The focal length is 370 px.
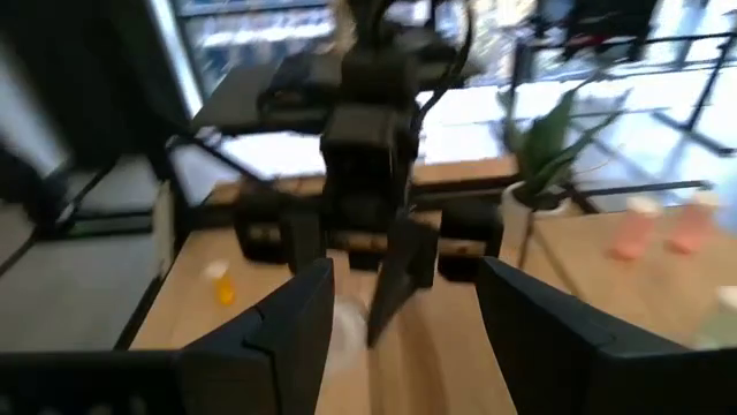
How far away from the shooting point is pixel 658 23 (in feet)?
7.404

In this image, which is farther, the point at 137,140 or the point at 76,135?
the point at 76,135

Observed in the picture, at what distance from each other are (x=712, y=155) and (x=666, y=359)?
3276mm

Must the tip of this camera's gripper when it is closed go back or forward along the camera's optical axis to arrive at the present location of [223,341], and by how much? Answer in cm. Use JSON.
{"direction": "back", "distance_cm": 4.9}

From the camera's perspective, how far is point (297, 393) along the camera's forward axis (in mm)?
71

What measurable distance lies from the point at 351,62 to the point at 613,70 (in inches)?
129.10

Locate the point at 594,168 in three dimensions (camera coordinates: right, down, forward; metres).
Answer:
(1.423, -0.257, 2.411)

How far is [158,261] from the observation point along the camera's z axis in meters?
0.609

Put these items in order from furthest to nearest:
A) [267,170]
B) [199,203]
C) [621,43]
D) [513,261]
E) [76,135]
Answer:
[76,135] > [621,43] > [267,170] > [199,203] > [513,261]

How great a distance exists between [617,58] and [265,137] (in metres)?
2.846

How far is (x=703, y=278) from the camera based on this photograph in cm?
35.1

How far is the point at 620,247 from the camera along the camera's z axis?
0.376 meters

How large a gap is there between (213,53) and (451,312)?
126.97 inches

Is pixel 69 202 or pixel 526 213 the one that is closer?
pixel 526 213

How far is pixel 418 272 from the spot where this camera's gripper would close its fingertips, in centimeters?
13.7

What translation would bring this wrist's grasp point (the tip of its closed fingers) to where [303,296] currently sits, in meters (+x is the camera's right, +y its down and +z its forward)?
(-0.026, 0.000, -0.030)

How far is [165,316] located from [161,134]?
0.912 ft

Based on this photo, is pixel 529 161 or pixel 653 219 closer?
pixel 653 219

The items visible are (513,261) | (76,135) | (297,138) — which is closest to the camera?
(513,261)

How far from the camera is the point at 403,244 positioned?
0.239 meters

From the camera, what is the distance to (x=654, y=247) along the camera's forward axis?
390 mm

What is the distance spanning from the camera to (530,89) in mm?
2775

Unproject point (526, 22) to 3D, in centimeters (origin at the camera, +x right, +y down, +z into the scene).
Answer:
(94.5, -116.6, 232.1)

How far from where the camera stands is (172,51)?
2.948 m

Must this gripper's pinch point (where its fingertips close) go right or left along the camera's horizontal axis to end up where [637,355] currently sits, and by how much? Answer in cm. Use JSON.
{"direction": "right", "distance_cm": 2.6}

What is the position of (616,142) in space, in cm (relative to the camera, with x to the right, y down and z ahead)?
(174.0, -47.8, 267.5)

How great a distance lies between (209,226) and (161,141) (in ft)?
0.578
